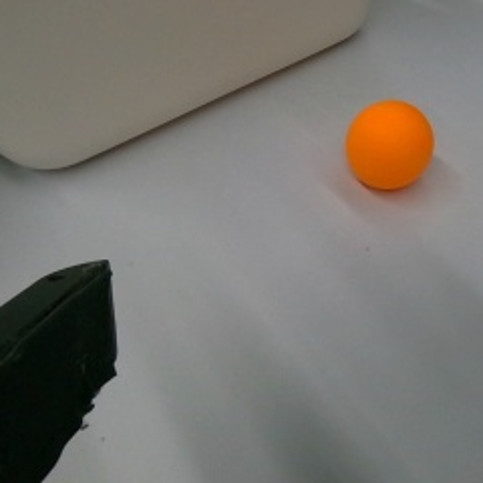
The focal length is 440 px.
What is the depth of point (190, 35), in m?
0.215
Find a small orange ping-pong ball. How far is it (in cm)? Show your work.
Position in the image: (391, 135)
Endpoints: (390, 101), (390, 188)
Apparent size = 188 - 101 = 87 px
True size ≈ 3.8 cm
Depth = focal length · true size / apparent size = 440 · 3.8 / 87 = 19.2 cm
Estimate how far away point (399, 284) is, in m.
0.183
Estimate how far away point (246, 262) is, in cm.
19.4
